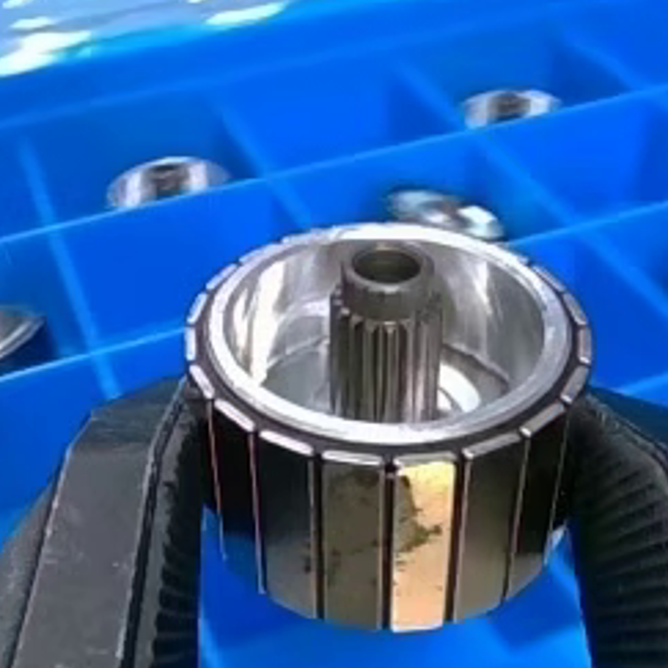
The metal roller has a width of 28 millimeters.
